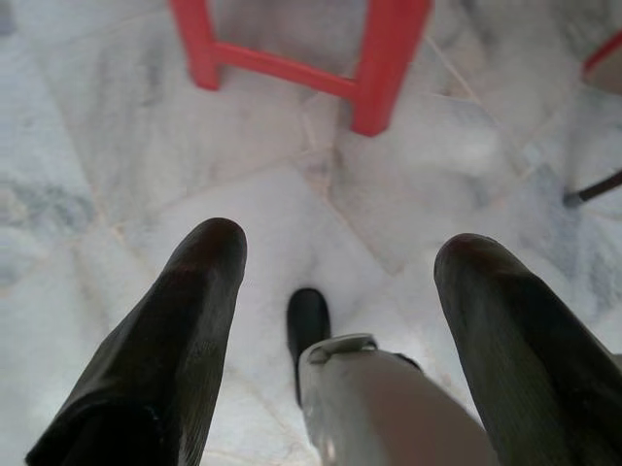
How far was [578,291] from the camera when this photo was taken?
654 mm

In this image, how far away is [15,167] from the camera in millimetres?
637

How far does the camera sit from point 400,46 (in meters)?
0.421

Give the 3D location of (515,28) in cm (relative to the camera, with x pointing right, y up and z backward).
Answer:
(35.8, 35.8, -69.4)

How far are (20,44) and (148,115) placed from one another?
0.818ft

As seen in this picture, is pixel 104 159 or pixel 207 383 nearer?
pixel 207 383

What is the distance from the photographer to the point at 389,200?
64.7cm

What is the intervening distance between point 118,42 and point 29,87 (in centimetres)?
16.5

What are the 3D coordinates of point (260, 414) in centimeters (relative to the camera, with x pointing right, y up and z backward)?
(-8.4, -29.0, -61.1)

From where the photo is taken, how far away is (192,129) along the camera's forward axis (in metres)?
0.644

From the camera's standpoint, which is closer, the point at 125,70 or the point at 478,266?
the point at 478,266

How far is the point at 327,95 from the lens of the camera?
25.73 inches

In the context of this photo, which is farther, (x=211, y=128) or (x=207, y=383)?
(x=211, y=128)

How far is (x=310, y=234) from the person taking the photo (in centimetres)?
63.6

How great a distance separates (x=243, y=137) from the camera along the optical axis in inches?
25.38

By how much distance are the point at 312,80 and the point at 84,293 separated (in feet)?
1.582

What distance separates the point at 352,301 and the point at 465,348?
1.807ft

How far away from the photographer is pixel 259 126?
25.47 inches

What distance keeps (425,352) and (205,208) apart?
42.5cm

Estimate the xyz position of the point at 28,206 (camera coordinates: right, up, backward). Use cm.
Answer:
(-45.8, 3.7, -62.3)

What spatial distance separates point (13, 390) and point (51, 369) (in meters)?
0.066
